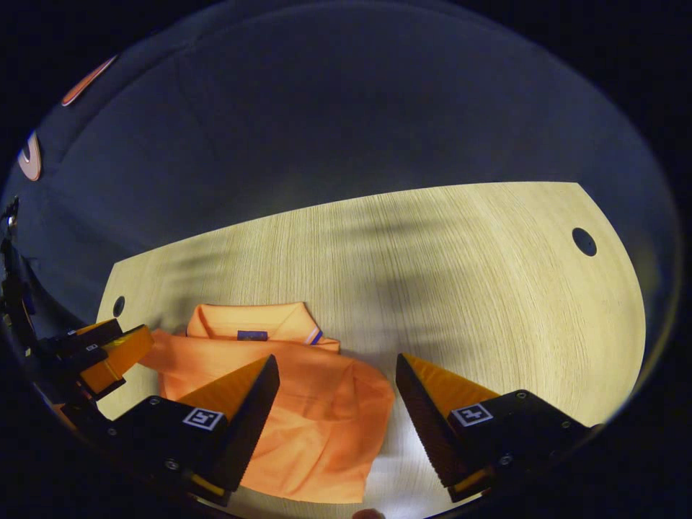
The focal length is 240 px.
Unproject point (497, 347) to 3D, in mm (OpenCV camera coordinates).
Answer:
(149, 94, 174)

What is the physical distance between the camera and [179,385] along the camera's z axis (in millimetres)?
185

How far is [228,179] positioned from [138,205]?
185mm

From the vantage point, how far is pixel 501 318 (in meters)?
0.190

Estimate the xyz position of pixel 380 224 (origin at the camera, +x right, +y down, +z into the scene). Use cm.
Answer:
(4.5, -5.1, 29.1)

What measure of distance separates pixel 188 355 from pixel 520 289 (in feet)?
1.277

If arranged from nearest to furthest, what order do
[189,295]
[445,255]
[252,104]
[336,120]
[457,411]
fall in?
1. [457,411]
2. [252,104]
3. [336,120]
4. [445,255]
5. [189,295]

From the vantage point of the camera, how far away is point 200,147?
0.193 meters

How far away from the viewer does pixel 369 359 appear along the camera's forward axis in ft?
0.646

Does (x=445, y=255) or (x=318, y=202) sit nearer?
(x=445, y=255)

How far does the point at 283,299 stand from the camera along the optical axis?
0.828 ft

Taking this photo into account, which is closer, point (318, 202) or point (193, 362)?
point (193, 362)

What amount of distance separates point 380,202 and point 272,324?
22.8cm

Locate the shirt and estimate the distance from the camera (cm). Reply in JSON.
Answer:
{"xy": [307, 419], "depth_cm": 15.9}

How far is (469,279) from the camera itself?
0.735 feet

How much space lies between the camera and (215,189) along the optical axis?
0.868 feet

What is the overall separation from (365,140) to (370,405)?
0.300 m

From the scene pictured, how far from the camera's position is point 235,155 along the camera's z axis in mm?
219
